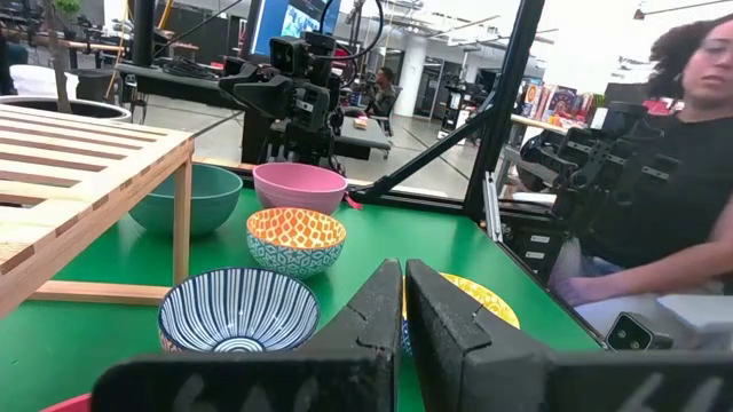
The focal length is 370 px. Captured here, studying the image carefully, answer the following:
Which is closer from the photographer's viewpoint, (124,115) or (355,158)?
(124,115)

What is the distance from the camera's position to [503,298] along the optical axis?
49.8 cm

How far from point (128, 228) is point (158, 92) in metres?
0.738

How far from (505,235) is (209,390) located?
860mm

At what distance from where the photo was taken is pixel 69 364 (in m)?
0.276

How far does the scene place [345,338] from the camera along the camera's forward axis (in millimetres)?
62

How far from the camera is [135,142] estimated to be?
25.9cm

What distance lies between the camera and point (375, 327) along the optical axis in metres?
0.065

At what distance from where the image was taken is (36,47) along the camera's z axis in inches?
157.09

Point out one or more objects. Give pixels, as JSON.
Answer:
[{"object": "person", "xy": [680, 173]}]

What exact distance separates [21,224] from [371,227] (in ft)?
1.744

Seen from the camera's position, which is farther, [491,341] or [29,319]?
[29,319]

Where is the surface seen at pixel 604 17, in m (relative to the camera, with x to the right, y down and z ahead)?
(2.153, -1.766, 3.368)

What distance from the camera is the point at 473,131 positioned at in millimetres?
750

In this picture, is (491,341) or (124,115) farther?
(124,115)

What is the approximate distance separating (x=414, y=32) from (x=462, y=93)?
0.935 meters

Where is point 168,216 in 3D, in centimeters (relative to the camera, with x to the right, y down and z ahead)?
(-23.7, 0.8, 43.6)

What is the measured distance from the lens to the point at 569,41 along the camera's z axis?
3.580 m
